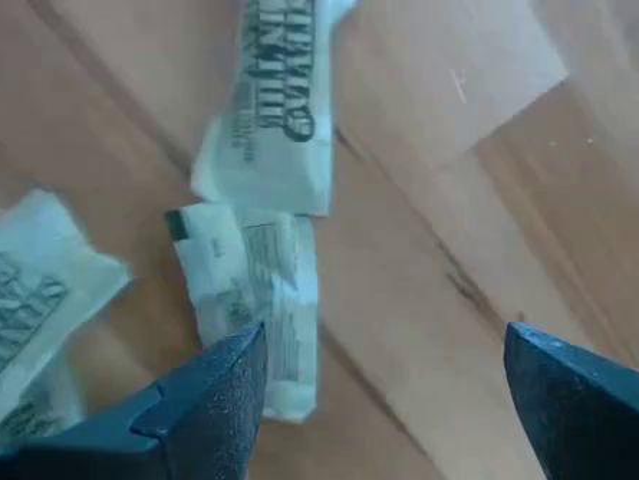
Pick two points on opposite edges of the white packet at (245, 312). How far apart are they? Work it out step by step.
True span ≈ 2.9 cm
Endpoints: (196, 316), (317, 308)
Span in the image = √((317 - 196)² + (316 - 308)²) = 121 px
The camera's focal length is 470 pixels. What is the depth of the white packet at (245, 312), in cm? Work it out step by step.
Depth = focal length · true span / span in the image = 470 · 2.9 / 121 = 11.3 cm
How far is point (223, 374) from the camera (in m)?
0.08
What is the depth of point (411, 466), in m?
0.13
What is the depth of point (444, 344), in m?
0.12
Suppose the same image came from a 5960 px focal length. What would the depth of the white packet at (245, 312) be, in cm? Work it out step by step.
Depth = focal length · true span / span in the image = 5960 · 2.9 / 121 = 142.8 cm
